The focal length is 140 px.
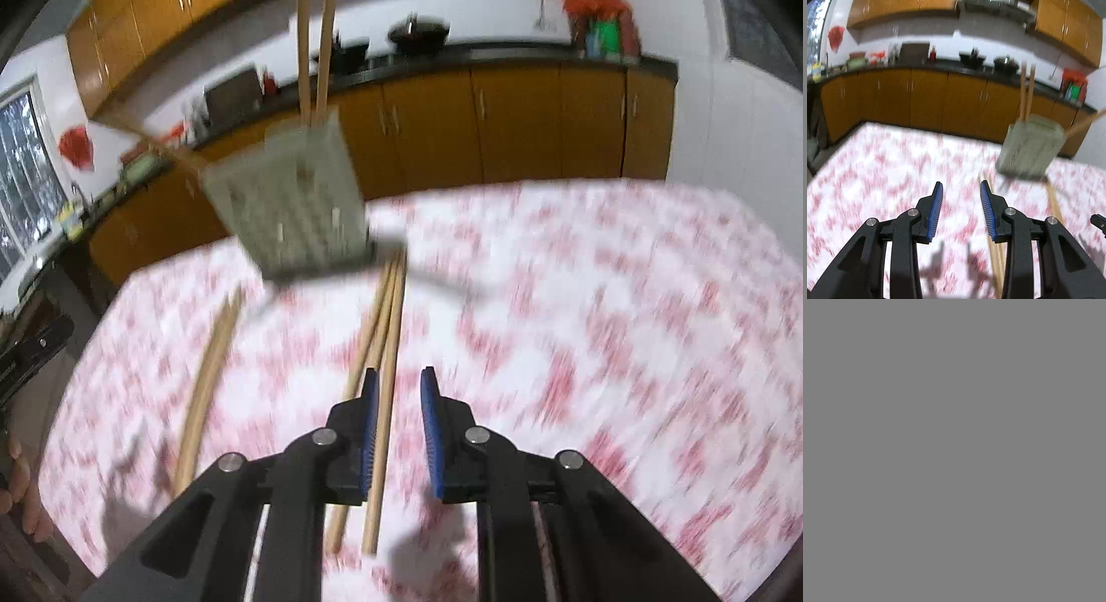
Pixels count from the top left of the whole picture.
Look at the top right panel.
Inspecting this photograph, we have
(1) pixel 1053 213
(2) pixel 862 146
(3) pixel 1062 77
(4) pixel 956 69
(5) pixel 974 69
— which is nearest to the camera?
(1) pixel 1053 213

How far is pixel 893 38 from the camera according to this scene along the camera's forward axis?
4.717 feet

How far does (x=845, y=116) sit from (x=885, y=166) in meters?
1.572

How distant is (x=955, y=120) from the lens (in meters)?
1.508

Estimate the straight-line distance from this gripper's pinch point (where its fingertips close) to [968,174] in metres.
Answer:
0.197

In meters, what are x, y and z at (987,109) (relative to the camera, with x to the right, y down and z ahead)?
(0.319, -0.409, 1.400)

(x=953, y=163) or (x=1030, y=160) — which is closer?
(x=1030, y=160)

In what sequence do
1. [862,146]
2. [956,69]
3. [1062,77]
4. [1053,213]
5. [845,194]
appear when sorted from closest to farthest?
1. [845,194]
2. [1053,213]
3. [862,146]
4. [956,69]
5. [1062,77]

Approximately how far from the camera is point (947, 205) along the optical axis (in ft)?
0.819

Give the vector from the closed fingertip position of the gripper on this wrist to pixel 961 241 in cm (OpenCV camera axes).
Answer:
(0.2, 11.4, 6.4)

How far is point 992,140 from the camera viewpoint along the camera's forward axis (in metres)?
1.609

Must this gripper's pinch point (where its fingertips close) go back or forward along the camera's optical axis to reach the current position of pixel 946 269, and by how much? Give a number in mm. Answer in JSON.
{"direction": "forward", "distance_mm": 22}

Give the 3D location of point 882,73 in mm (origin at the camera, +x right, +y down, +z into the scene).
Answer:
(-830, -837, 1241)

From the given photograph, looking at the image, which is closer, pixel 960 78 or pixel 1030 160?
pixel 1030 160

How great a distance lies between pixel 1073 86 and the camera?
1335 mm

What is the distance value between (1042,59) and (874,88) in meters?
2.217

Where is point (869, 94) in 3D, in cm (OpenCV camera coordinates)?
(-105.3, -65.8, 139.2)

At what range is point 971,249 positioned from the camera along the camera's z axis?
0.185 metres

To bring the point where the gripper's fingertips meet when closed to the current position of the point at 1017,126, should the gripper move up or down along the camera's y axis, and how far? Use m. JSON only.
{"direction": "up", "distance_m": 0.079}

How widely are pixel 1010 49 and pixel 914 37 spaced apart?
1304 mm

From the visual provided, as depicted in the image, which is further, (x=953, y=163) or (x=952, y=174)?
(x=953, y=163)

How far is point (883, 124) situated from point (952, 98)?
951 mm

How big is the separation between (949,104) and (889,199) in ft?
4.267

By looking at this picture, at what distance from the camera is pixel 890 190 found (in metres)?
0.251

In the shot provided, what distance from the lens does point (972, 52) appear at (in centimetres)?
120.1

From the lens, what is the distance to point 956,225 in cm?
21.9

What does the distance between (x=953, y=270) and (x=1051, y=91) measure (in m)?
2.049
